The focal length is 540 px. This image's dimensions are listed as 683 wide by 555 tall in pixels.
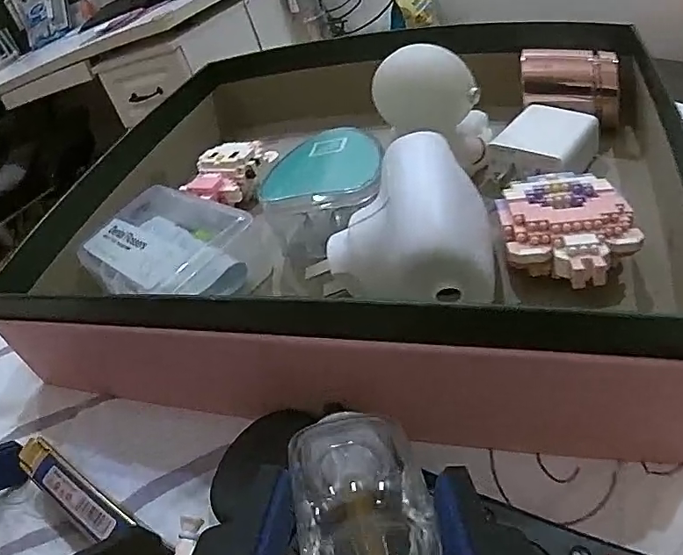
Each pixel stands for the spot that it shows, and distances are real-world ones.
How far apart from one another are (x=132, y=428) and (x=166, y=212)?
10.1cm

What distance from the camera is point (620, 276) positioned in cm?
18.5

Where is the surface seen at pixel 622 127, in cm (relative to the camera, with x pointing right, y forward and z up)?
(15.0, 25.9, 8.6)

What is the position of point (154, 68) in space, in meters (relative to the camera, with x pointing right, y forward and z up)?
(-0.411, 1.091, 0.473)

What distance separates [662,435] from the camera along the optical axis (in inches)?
4.88

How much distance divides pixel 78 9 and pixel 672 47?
1958mm

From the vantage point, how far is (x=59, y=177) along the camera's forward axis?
5.539ft

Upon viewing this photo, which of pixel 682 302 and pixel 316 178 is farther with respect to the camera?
pixel 316 178

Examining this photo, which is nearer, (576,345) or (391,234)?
(576,345)

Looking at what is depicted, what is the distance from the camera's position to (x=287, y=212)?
21.1 centimetres

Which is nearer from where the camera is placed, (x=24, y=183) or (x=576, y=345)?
(x=576, y=345)

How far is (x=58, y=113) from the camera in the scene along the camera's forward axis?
5.727 ft

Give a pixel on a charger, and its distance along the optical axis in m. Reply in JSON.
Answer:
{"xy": [547, 141], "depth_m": 0.225}

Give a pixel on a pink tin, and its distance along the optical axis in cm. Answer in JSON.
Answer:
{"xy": [573, 84], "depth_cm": 24.6}

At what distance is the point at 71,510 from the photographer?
154 mm

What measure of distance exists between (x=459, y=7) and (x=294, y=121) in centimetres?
109.4

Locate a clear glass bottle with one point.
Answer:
[366, 536]

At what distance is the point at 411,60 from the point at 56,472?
0.217 meters

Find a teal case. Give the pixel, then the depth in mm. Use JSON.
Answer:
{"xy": [318, 168], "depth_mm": 226}

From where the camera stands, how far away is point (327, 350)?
14.2 centimetres

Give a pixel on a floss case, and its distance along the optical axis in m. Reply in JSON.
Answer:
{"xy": [169, 251], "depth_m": 0.217}

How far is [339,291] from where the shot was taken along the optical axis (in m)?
0.209

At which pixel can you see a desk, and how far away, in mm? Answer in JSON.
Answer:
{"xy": [107, 45], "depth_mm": 1092}
